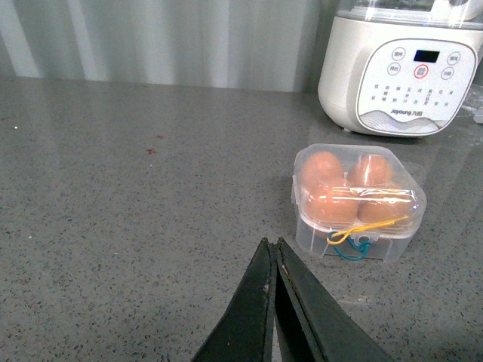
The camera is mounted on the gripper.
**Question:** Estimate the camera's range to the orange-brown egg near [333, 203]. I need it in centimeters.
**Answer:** 23.1 cm

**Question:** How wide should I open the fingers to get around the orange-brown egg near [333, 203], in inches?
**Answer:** 1.5 in

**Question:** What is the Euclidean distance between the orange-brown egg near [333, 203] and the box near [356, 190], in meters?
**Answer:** 0.020 m

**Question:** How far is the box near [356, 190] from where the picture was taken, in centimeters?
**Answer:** 23.0 cm

